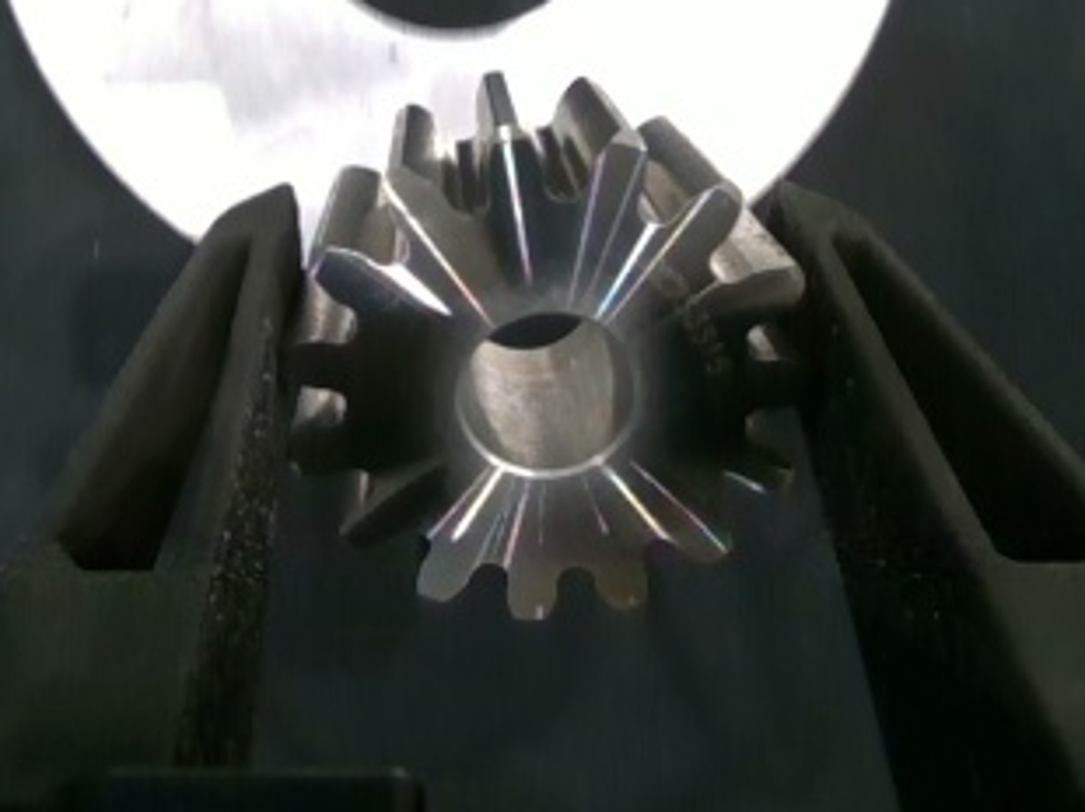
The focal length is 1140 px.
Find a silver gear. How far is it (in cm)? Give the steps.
Location: (537, 362)
Endpoints: (303, 316), (789, 381)
Size in pixels = sqrt((789 - 303)^2 + (381 - 316)^2) = 490 px
Actual size ≈ 4.5 cm
Distance = focal length * actual size / size in pixels = 1140 * 4.5 / 490 = 10.5 cm
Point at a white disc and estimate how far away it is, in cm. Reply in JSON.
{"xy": [236, 78], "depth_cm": 17.3}
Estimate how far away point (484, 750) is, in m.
0.21
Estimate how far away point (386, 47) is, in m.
0.17
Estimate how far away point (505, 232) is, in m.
0.10
